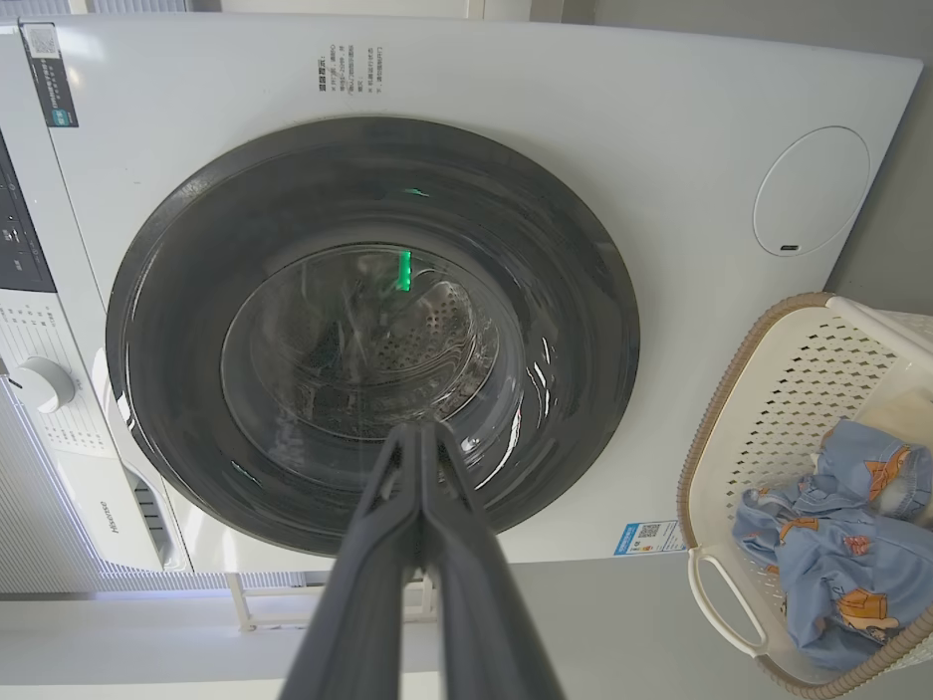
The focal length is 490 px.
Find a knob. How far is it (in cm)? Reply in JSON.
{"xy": [42, 383], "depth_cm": 44.1}
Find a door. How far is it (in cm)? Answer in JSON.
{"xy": [566, 298], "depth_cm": 39.3}
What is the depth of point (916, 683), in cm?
37.5
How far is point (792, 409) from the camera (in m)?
0.433
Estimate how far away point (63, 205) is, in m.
0.365
